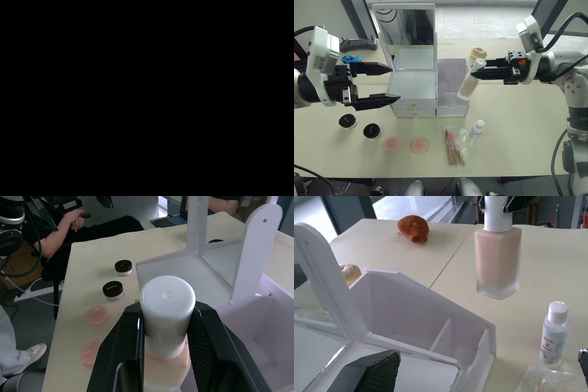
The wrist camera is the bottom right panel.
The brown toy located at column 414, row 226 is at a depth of 69 cm.
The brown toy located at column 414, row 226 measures 8 cm across.
